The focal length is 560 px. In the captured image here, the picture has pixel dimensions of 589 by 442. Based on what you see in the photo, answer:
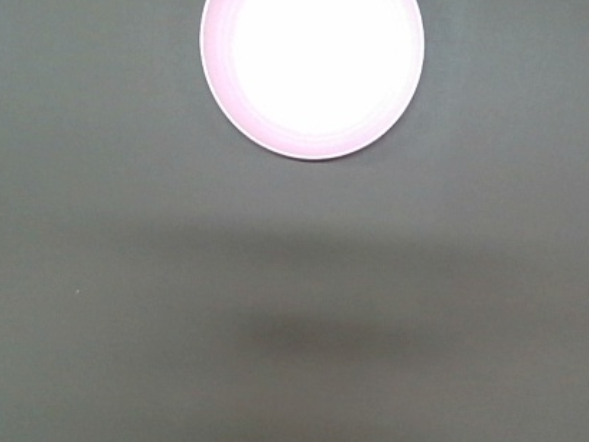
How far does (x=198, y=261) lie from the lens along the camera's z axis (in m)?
0.567

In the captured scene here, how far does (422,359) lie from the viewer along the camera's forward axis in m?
0.559

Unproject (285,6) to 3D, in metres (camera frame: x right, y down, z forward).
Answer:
(-0.006, -0.193, 0.517)

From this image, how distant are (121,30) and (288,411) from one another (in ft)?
1.335

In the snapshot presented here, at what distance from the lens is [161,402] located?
593 mm

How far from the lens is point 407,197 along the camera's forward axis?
0.537 metres

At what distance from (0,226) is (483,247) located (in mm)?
479

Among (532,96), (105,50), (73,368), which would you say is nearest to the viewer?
(532,96)

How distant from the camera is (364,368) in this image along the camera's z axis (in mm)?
567

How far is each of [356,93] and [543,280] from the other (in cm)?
26.3

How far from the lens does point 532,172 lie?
523 mm

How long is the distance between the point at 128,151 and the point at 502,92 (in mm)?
361

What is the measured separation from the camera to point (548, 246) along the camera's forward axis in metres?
0.531

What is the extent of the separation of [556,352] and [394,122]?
0.952 feet

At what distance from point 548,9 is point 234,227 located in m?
0.360

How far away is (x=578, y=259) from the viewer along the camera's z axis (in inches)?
20.86

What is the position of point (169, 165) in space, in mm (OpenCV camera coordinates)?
(-118, -52, 555)

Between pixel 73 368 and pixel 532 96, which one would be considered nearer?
pixel 532 96

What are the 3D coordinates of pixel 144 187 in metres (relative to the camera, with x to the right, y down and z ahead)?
(-0.144, -0.032, 0.561)

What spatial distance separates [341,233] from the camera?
1.800ft

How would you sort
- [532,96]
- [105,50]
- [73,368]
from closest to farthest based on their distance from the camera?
[532,96] < [105,50] < [73,368]

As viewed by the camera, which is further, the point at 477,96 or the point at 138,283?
the point at 138,283
